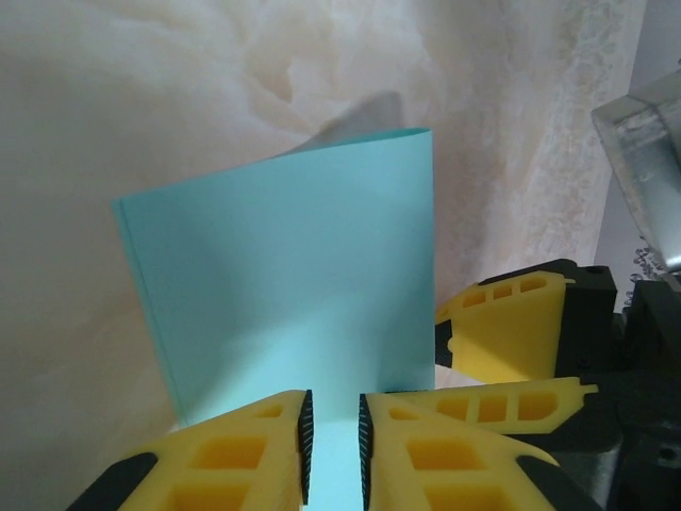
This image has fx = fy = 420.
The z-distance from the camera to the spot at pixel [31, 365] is 7 cm.
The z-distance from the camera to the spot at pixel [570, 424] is 10 cm.
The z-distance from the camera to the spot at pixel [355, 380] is 13 cm.
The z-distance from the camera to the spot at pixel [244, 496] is 6 cm.
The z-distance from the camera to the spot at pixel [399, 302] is 13 cm.
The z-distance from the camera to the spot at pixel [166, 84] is 8 cm.
